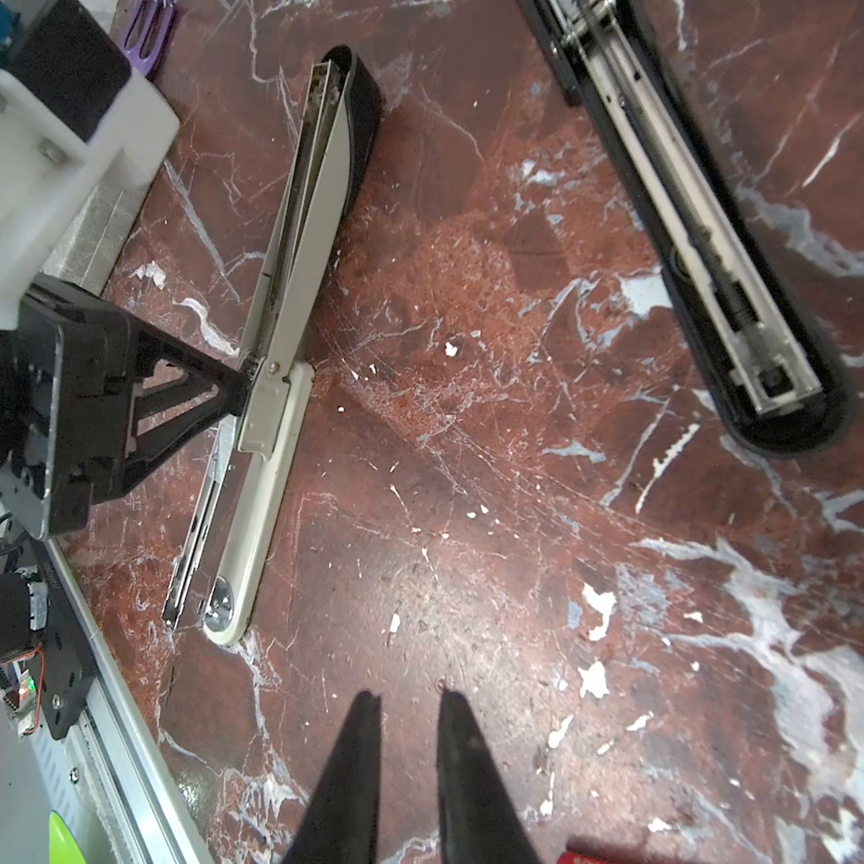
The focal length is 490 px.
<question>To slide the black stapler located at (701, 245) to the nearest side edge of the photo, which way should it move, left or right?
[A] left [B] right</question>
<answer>B</answer>
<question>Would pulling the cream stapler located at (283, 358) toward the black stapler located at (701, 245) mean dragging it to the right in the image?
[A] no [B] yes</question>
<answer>B</answer>
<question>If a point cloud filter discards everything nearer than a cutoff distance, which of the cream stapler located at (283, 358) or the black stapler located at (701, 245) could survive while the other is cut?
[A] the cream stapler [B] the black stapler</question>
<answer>A</answer>
